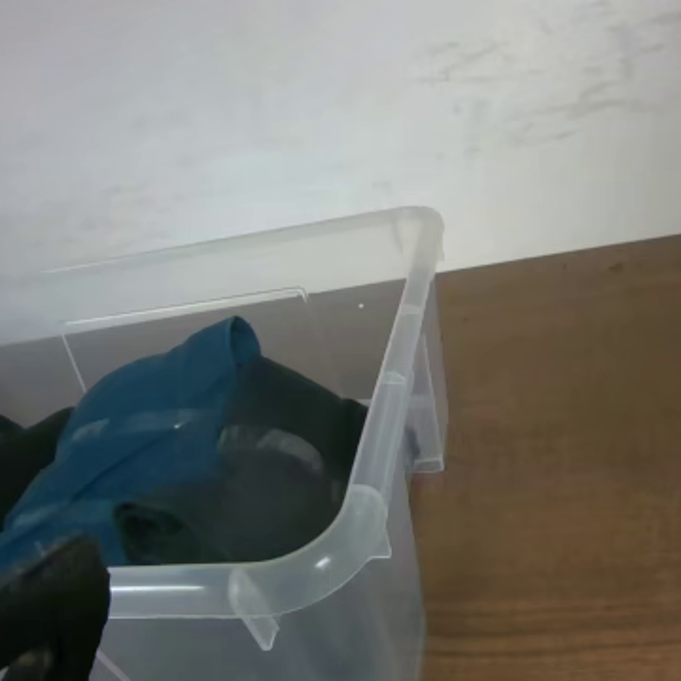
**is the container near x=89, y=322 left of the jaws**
yes

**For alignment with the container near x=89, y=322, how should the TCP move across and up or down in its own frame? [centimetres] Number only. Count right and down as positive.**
[-22.7, 10.3]

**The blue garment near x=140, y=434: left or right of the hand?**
left

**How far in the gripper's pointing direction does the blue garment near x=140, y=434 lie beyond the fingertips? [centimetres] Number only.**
21.0

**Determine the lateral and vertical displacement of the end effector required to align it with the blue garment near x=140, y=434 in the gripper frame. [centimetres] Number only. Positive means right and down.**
[-14.2, 11.6]

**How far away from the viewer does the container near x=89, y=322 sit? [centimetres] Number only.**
44.5

